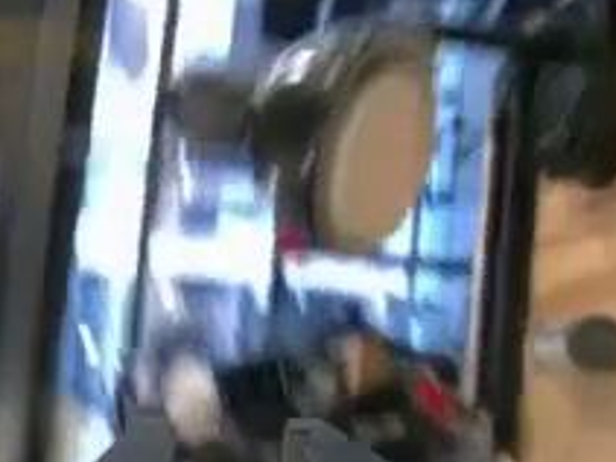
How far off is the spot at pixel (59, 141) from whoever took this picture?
361.9 centimeters
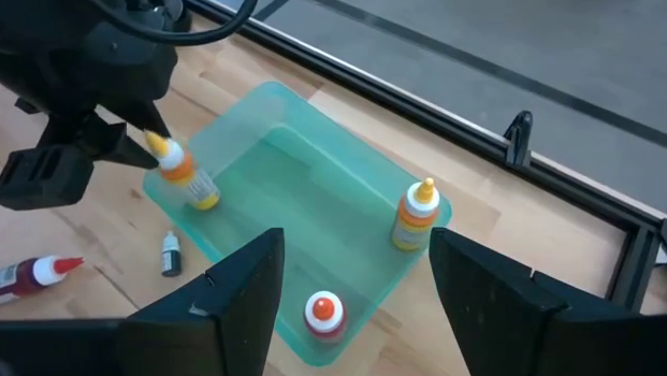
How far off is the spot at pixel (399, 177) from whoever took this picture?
41.4 centimeters
